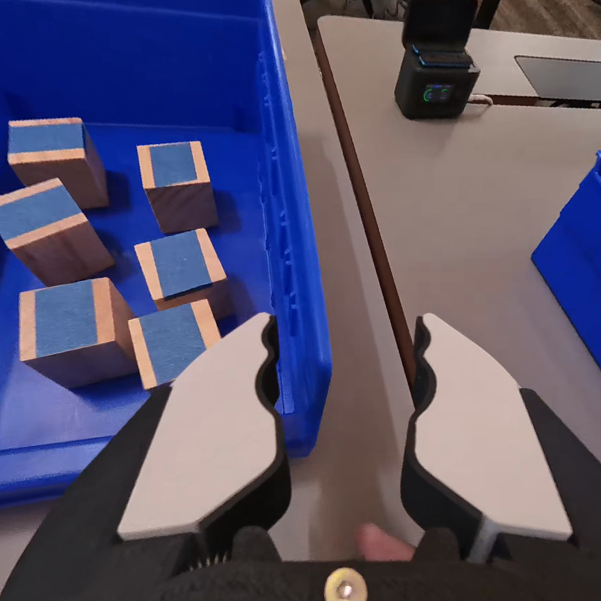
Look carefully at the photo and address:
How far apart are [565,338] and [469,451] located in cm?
27.4

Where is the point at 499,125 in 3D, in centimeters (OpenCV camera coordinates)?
(23.7, -20.2, 42.1)

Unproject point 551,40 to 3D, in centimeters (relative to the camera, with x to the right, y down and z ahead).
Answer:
(38.4, -39.0, 54.9)

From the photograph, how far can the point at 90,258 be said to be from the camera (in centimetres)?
24.3

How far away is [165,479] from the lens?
7.0cm

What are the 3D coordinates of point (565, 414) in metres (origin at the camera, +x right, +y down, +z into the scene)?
(0.195, 0.083, 0.235)

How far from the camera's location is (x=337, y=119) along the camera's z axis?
42.1cm

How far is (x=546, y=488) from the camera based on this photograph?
0.193 ft

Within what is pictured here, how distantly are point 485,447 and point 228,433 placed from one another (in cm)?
5.5

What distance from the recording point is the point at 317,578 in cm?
4.7

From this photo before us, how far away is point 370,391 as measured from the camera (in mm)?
218

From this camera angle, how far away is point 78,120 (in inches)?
10.59

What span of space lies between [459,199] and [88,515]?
37.0cm

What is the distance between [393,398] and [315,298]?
12.0 centimetres

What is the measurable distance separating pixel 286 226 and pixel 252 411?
112 mm

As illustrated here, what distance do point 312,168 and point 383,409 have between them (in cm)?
21.6

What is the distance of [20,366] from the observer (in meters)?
0.22

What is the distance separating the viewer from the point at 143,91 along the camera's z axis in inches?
12.34
